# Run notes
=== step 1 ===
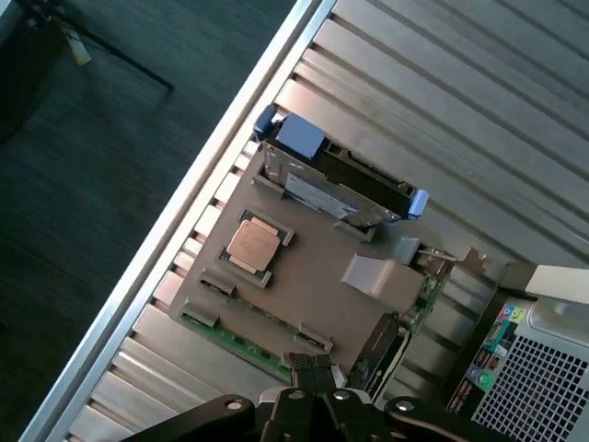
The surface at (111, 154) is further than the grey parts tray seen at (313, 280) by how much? 85.0 cm
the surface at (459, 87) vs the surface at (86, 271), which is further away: The surface at (86, 271)
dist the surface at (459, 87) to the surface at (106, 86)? 122.4 cm
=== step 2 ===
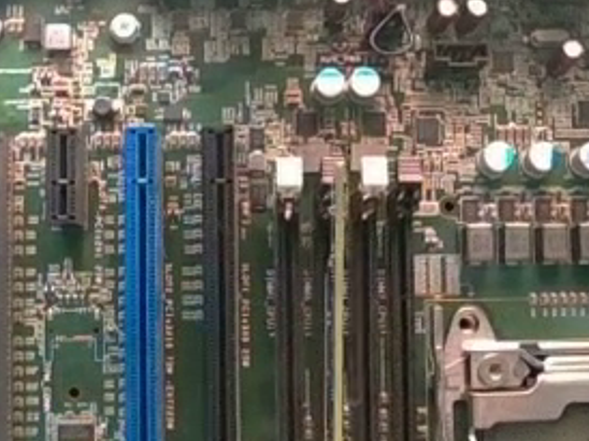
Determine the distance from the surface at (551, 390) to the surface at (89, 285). 12.9 cm
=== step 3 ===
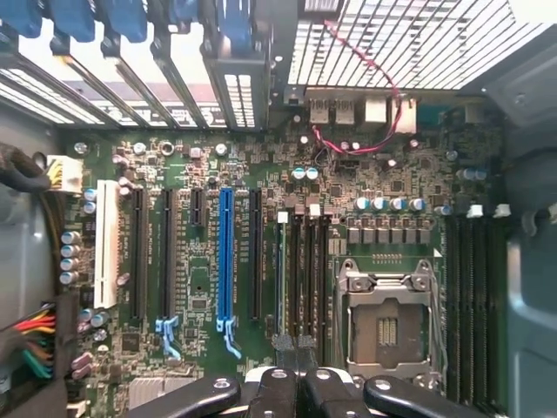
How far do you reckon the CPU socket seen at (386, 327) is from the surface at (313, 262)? 7.2 cm
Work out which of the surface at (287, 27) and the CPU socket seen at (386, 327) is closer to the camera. The surface at (287, 27)
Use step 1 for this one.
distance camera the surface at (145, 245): 37.7 cm
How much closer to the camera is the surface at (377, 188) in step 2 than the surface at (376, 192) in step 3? 3.3 cm
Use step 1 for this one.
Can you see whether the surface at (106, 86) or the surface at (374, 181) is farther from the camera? The surface at (106, 86)
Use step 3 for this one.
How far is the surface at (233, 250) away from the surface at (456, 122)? 18.7 cm
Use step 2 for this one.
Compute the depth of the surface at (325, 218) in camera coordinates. 23.2 cm
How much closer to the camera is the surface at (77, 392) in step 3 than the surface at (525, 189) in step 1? 16.4 cm
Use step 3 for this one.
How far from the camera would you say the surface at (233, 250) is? 24.7 cm
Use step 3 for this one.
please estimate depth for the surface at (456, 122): 24.9 cm
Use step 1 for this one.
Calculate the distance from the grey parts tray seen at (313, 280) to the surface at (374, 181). 16.9 cm
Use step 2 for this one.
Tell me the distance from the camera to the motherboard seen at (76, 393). 22.7 cm
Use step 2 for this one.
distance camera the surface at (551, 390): 22.5 cm
